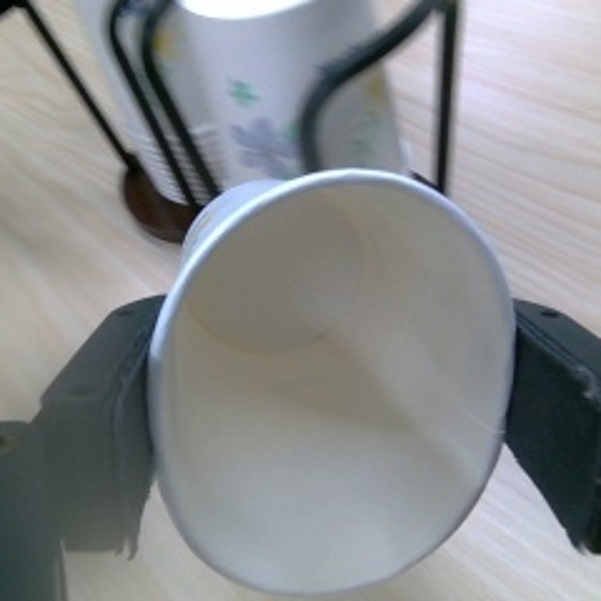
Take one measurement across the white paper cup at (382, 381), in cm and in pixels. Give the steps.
Actual size ≈ 5.8 cm
Opposite edges: (151, 381), (509, 381)
Size in the image = 509 - 151 = 358 px
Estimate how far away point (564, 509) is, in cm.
7.8
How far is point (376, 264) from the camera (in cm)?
13.4
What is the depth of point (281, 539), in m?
0.090
